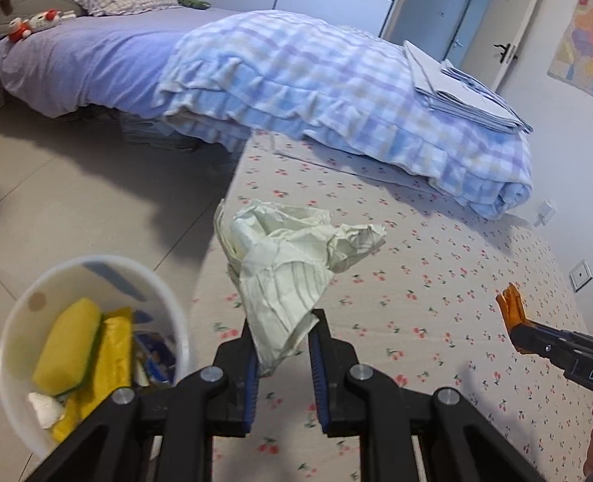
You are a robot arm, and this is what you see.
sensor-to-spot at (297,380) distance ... 20 cm.
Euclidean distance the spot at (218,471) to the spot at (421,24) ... 429 cm.
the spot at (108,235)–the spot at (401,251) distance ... 62 cm.
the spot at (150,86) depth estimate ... 51 cm.
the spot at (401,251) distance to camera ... 35 cm.
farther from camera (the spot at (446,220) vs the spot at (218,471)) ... The spot at (446,220).
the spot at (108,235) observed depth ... 58 cm.
